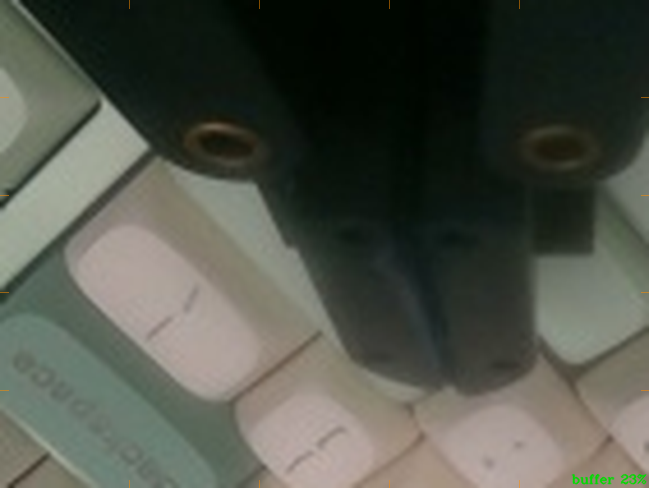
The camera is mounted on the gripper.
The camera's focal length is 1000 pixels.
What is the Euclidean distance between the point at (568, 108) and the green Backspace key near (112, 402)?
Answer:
8.0 centimetres
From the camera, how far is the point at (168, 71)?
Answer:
6.9 centimetres
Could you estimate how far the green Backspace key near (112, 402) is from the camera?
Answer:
12.9 centimetres
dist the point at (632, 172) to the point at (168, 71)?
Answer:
4.8 centimetres
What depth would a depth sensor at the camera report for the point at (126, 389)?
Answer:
12.8 centimetres
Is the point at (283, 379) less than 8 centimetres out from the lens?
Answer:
no
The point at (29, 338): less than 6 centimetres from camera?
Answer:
no
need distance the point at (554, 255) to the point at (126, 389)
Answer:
6.2 centimetres
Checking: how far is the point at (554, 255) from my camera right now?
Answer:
8.7 centimetres
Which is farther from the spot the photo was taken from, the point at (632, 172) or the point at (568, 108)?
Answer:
the point at (632, 172)
